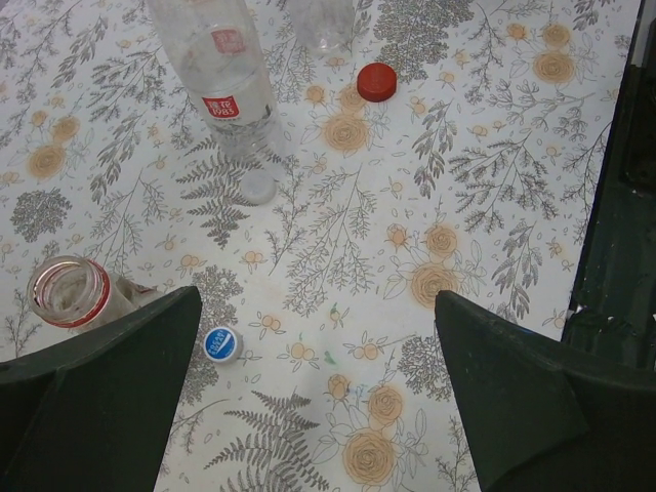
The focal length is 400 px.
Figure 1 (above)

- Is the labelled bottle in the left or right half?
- Left
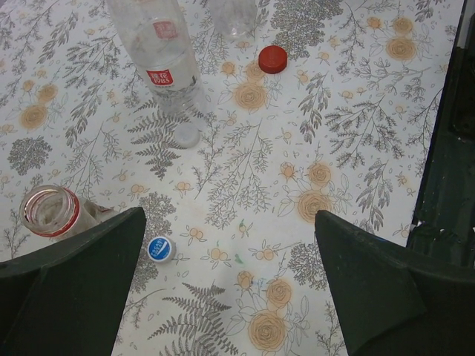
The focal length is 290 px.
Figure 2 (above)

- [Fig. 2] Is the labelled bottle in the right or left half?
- Left
